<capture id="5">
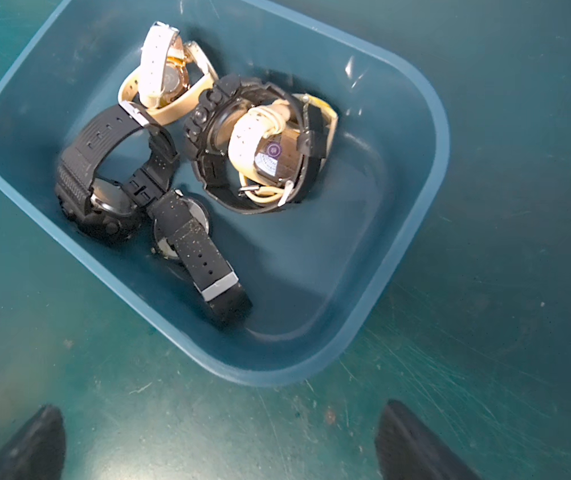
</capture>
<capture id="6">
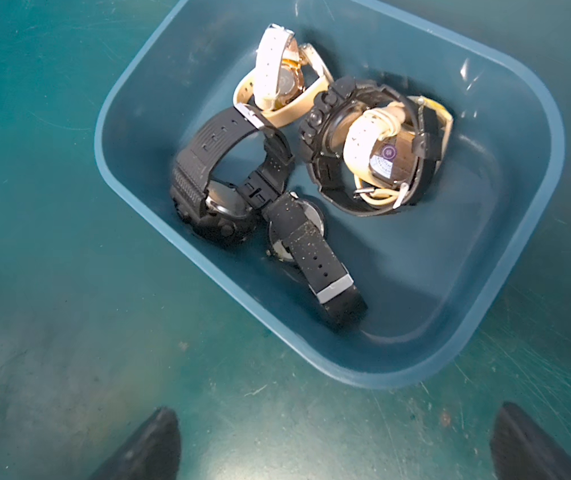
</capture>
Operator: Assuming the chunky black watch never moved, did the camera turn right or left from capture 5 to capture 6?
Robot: Left
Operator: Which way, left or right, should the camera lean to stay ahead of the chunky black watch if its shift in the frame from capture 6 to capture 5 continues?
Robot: Left
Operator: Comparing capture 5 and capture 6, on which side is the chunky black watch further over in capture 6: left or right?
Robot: Right
